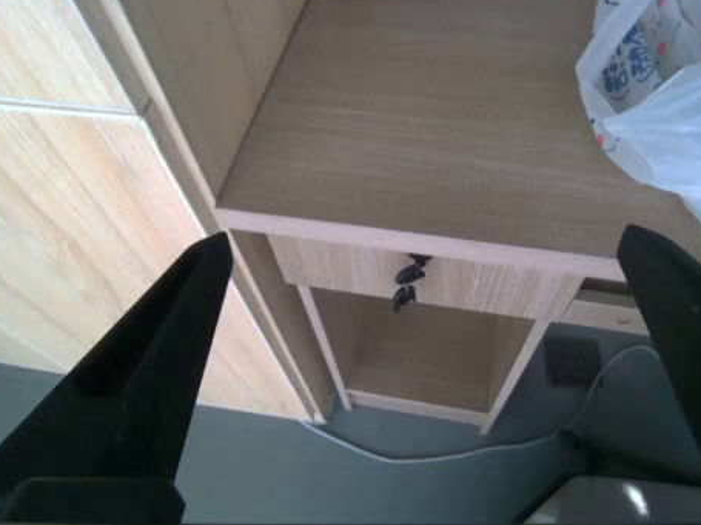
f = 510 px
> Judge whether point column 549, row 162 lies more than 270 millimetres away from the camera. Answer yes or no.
Yes
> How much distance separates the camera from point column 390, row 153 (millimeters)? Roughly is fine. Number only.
444
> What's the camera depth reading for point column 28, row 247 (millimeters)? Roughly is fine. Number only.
515
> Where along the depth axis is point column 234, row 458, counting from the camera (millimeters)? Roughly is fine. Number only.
1010
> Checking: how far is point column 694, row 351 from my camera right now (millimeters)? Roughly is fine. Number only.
95
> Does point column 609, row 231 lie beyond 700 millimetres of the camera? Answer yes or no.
No
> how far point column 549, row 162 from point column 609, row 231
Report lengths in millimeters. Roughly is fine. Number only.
82
